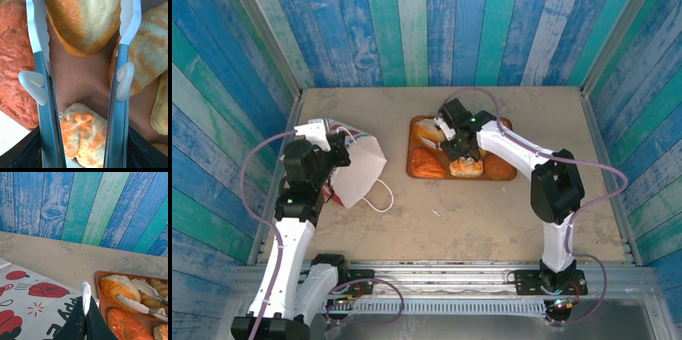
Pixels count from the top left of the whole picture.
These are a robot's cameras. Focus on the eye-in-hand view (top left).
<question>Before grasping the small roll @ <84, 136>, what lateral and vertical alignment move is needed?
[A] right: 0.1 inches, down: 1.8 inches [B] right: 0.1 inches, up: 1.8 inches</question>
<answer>A</answer>
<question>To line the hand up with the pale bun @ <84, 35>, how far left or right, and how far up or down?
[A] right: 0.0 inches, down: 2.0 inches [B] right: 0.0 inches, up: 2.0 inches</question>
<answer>B</answer>
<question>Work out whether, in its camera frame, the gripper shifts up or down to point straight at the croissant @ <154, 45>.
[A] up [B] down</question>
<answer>A</answer>
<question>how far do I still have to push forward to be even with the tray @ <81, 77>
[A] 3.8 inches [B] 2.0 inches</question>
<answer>A</answer>
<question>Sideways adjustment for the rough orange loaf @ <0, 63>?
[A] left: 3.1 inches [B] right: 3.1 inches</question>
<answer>A</answer>
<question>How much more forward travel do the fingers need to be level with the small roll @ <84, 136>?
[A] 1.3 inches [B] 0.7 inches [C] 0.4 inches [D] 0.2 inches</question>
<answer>A</answer>
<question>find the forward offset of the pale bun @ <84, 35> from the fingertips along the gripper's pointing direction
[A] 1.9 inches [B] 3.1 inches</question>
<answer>B</answer>
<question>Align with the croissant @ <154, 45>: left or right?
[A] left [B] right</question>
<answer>B</answer>
